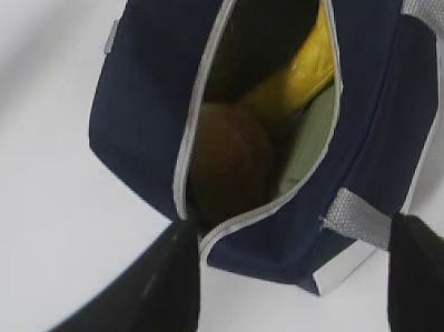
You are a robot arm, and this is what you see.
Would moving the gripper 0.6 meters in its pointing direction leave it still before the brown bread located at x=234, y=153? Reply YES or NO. NO
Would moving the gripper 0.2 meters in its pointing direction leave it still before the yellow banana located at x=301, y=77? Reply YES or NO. YES
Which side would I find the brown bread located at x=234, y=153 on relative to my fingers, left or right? left
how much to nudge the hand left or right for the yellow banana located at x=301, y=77 right: 1.4 centimeters
